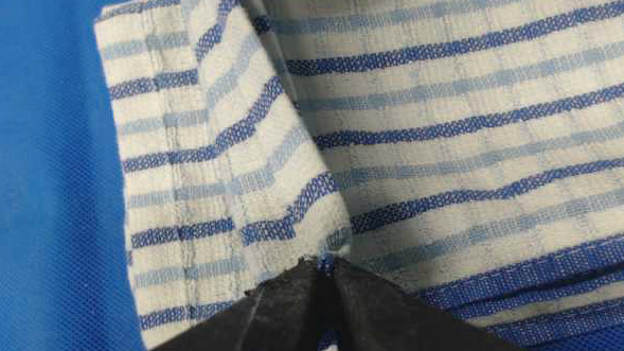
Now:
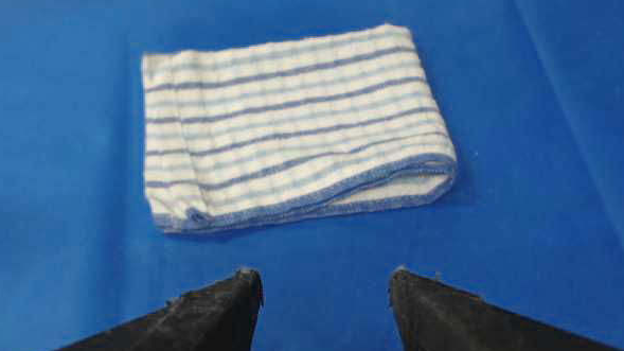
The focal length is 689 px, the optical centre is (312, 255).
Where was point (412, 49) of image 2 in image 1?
out of view
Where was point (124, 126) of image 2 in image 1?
[83, 151]
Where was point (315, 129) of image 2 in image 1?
[442, 129]
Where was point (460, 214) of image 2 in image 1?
out of view
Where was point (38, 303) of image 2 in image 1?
out of view
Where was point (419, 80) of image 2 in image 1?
out of view
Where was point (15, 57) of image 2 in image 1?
out of view
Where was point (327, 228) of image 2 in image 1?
out of view
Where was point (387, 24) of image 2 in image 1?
out of view
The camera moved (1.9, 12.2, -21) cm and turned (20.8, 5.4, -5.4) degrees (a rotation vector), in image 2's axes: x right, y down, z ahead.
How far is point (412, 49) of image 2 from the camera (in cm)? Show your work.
Match in image 1: out of view, so can't triangulate
Depth ≈ 46.4 cm
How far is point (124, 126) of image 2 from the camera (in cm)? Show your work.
Match in image 1: (83, 151)
Lens distortion: small
With the camera's turn undone = (83, 151) rotated by (-20.8, -5.4, 5.4) degrees = (5, 379)
Shift in y = 379 - 126 = 253 px
Pixels from centre = 379 - 255 = 124 px
Depth = (focal length × move down - pixels from centre × move ahead) / shift = (689 × 12.2 - 124 × (-21)) / 253 = (8405.8 - (-2604)) / 253 = 11009.8 / 253 = 43.5 cm
